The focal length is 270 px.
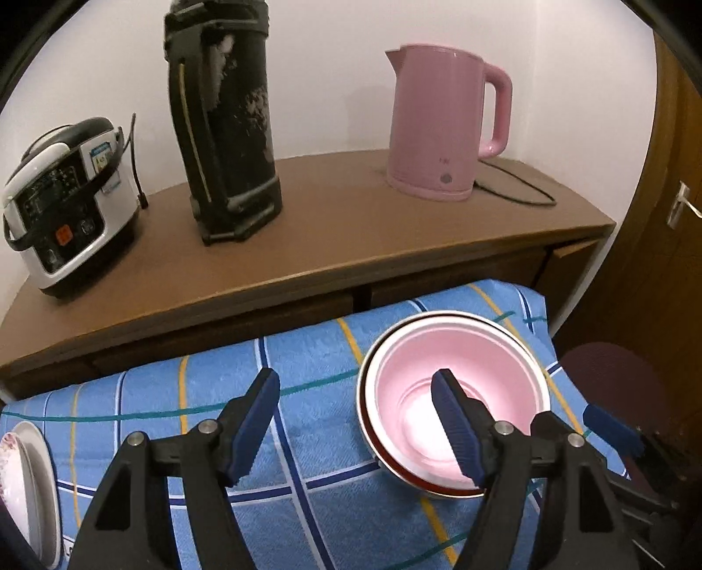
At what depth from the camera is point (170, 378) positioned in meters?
0.20

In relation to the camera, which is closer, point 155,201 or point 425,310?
point 425,310

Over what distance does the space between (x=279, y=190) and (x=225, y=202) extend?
0.276 ft

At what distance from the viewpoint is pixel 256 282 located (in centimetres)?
22.4

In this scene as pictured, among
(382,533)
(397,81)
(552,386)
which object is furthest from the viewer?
(397,81)

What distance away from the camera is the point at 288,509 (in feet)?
0.45

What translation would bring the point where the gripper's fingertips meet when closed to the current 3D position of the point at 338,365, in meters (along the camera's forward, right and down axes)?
(0.091, -0.012, 0.018)

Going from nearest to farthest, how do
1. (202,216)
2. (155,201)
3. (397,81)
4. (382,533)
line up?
(382,533) < (202,216) < (397,81) < (155,201)

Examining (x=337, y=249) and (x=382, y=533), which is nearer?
(x=382, y=533)

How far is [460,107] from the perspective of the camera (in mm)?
267

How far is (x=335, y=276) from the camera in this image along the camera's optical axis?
0.804 ft

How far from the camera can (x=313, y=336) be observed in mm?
242

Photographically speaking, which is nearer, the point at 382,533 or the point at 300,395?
the point at 382,533

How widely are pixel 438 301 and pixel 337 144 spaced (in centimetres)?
44.0

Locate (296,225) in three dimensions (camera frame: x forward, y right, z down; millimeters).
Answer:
(292, -65, -87)

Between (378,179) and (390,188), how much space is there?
0.04 m

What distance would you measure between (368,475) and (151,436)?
0.18 metres

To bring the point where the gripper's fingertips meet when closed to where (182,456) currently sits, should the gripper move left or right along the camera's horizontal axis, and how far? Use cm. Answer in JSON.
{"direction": "left", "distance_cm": 4.9}

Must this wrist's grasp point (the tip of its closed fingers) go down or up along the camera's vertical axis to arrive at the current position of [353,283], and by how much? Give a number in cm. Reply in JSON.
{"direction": "up", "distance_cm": 5.3}

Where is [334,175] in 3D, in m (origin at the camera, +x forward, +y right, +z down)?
(0.414, -0.032, -0.210)

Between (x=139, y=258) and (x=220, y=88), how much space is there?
0.22 m

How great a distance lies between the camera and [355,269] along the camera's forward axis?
248mm

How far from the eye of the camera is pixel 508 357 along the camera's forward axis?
0.535 feet

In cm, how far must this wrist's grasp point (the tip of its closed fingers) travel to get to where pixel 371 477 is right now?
9.0

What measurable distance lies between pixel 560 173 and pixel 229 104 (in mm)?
829

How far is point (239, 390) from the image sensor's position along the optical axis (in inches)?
7.87

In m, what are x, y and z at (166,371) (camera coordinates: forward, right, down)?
(0.204, -0.176, 0.065)
